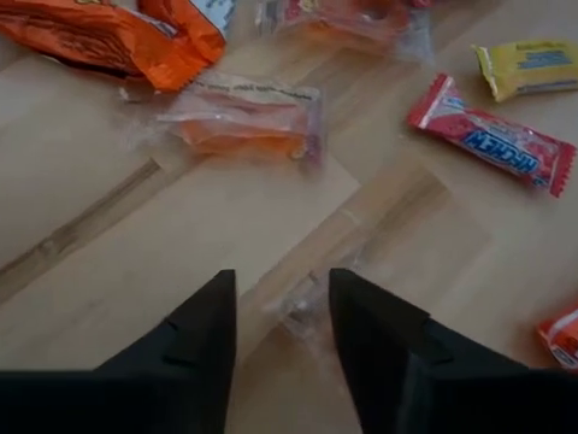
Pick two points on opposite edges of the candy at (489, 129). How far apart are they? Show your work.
Physical size: about 6.1 cm
Opposite edges: (424, 97), (569, 169)
Apparent size = sqrt((569 - 424)^2 + (169 - 97)^2) = 162 px
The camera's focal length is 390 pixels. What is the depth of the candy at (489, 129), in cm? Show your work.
Distance from the camera = focal length * physical size / apparent size = 390 * 6.1 / 162 = 14.7 cm
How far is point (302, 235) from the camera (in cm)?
13.1
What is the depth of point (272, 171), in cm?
13.6
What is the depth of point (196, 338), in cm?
6.8
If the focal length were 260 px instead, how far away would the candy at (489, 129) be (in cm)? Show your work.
Distance from the camera = focal length * physical size / apparent size = 260 * 6.1 / 162 = 9.8 cm
